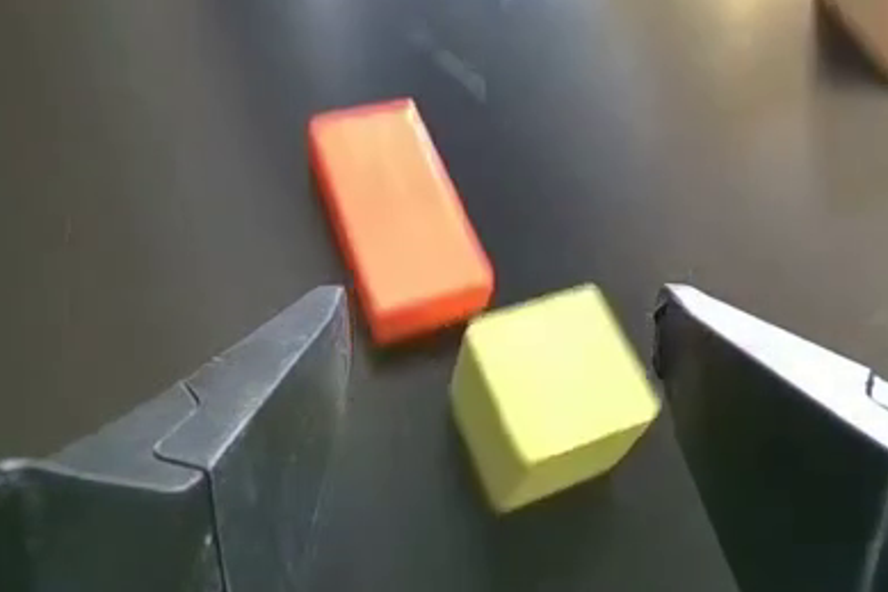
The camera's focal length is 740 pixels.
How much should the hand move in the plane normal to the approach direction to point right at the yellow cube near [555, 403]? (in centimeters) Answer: Move 1.1 cm right and 3.2 cm down.
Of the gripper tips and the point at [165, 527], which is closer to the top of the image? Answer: The gripper tips are nearer the top of the image than the point at [165, 527].
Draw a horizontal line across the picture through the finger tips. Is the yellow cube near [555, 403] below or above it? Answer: The yellow cube near [555, 403] appears below the finger tips in the picture.
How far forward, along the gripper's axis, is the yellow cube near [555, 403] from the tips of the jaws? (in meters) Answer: That'd be 0.021 m.
